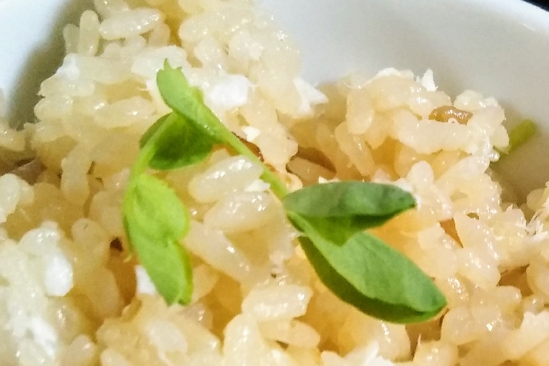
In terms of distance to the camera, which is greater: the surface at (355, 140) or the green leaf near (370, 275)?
The farther one is the surface at (355, 140).
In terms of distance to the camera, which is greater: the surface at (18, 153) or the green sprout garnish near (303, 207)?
The farther one is the surface at (18, 153).
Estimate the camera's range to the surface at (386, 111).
Around 16.1 centimetres.
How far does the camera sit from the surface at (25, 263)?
Roughly 13.6 centimetres.
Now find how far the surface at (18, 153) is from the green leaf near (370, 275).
roughly 5.6 centimetres
